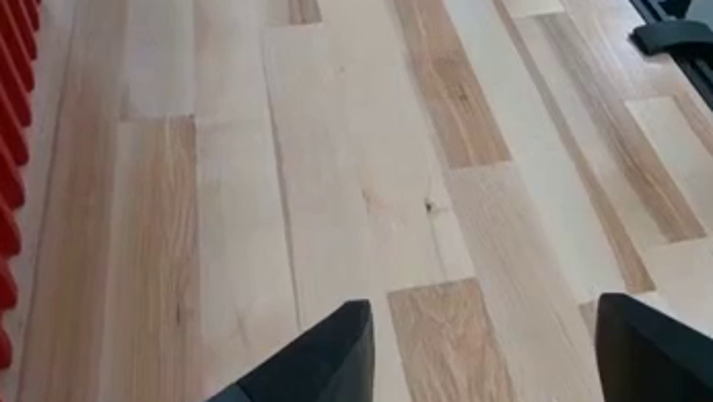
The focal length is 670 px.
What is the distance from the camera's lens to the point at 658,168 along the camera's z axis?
0.384 metres

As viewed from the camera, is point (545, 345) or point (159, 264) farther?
point (159, 264)

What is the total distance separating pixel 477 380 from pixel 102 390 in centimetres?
16.8

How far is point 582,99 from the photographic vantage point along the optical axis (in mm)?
424

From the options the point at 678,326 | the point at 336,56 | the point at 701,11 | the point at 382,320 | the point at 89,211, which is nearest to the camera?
the point at 678,326

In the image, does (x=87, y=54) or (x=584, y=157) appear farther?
(x=87, y=54)

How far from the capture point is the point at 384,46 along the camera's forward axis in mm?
465

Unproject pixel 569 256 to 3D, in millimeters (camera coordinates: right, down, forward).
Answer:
(114, 30, 345)

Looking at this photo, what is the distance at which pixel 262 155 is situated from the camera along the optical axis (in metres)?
0.399

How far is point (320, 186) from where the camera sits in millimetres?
382

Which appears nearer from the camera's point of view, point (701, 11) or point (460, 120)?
point (460, 120)

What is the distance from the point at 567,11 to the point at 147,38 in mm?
302

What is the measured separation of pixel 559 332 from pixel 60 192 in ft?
0.910

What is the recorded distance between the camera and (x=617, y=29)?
0.474m

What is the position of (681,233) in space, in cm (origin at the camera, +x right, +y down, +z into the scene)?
(18.0, 1.8, 35.2)

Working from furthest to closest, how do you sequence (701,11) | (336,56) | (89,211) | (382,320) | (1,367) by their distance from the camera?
(701,11)
(336,56)
(89,211)
(382,320)
(1,367)

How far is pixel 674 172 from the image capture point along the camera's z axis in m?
0.382

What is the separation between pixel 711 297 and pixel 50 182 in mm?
363

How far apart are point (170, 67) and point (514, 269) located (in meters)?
0.262

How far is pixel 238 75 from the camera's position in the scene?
1.467 ft

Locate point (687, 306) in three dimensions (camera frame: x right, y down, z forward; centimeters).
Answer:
(16.9, 5.4, 32.3)

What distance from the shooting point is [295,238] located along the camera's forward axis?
0.360 metres

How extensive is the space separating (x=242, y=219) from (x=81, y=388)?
0.113 meters
